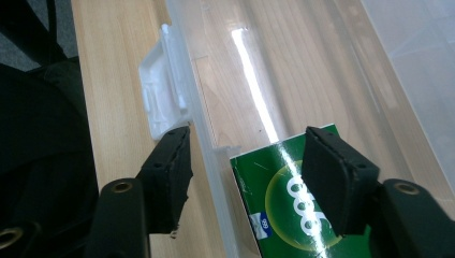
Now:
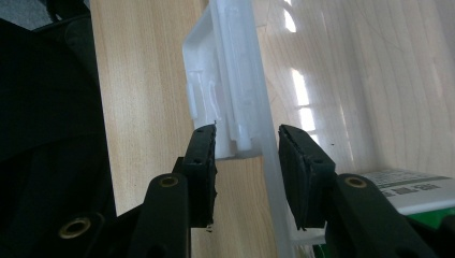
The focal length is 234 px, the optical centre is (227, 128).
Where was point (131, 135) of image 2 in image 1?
[112, 140]
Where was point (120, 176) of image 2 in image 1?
[104, 172]
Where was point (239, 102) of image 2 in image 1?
[179, 86]
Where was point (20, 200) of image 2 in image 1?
[15, 203]
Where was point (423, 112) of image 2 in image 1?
[315, 104]
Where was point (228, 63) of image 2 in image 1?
[171, 67]
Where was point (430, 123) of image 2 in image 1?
[321, 110]
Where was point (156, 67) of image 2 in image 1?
[130, 89]
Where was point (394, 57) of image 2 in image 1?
[293, 71]
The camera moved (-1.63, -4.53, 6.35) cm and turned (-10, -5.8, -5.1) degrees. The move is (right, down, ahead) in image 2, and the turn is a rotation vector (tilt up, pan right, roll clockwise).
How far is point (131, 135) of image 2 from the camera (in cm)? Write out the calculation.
In image 1: (112, 140)
Lens distortion: small
Without the rotation = (112, 140) rotated by (10, 5.8, 5.1) degrees = (140, 90)
Disparity in y = 90 − 135 = -45 px
Pixels from centre = 90 − 128 = -38 px
Depth = (focal length × move down − pixels from centre × move ahead) / disparity = (234 × (-4.53) − (-38) × 6.35) / (-45) = (-1060.02 − (-241.3)) / (-45) = -818.72 / (-45) = 18.2 cm
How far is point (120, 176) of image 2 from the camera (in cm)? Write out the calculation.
In image 1: (104, 172)
Lens distortion: small
Without the rotation = (104, 172) rotated by (10, 5.8, 5.1) degrees = (133, 120)
Disparity in y = 120 − 176 = -56 px
Pixels from centre = 120 − 128 = -8 px
Depth = (focal length × move down − pixels from centre × move ahead) / disparity = (234 × (-4.53) − (-8) × 6.35) / (-56) = (-1060.02 − (-50.8)) / (-56) = -1009.22 / (-56) = 18.0 cm
